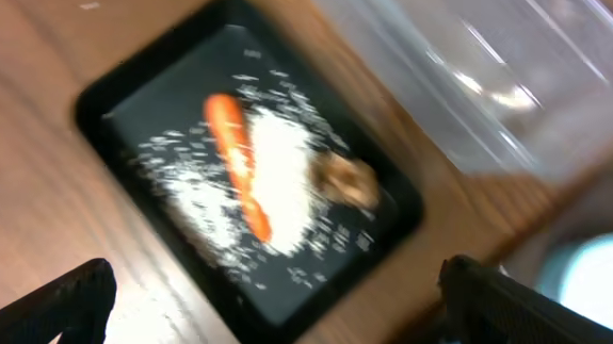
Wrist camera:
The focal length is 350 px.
**Say the move that gets the fingers lined up with the black tray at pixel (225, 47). (in cm)**
5.3 cm to the left, 1.6 cm up

**Along the gripper's pointing direction, how far is the fingertip plane from the carrot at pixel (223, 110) (cm)?**
22.0 cm

**hmm, the carrot... left of my hand or right?**
left

**Given the gripper's current pointing direction, how far ahead of the fingertips is the black tray (cm)?**
28.1 cm

